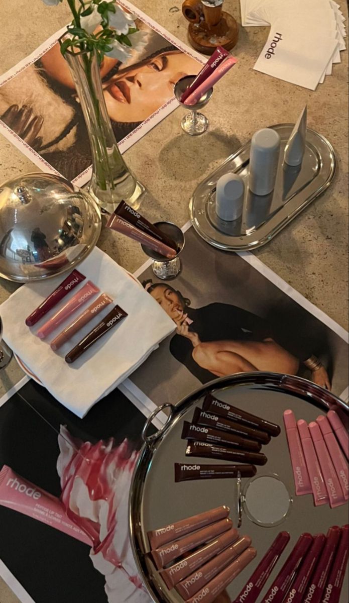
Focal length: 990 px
The rhode lip tint tube at (327, 467) is at a depth of 1.21 meters.
Straight-line distance, the nude lip gloss tube at (313, 465) to the silver oval tray at (266, 205): 0.38 meters.
Seen from the camera, the spot at (316, 256) lies at a depth of 1.36 meters.
In camera coordinates, the nude lip gloss tube at (313, 465) has a depth of 1.21 meters.
Looking through the camera, the silver oval tray at (266, 205) is about 1.38 meters away.
Seen from the camera, the glass bud vase lies at a depth of 1.31 meters.
